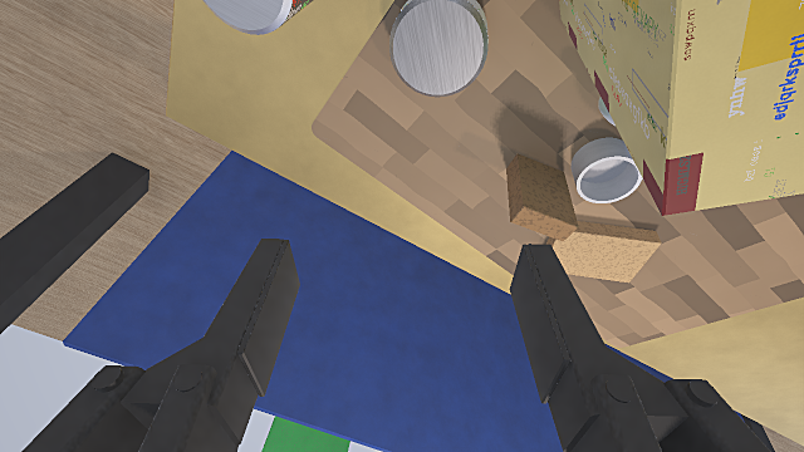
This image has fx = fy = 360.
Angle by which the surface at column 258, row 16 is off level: 0 degrees
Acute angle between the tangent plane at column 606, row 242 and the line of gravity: 88 degrees
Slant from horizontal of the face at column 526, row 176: 90 degrees
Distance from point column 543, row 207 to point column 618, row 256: 19 centimetres
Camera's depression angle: 44 degrees
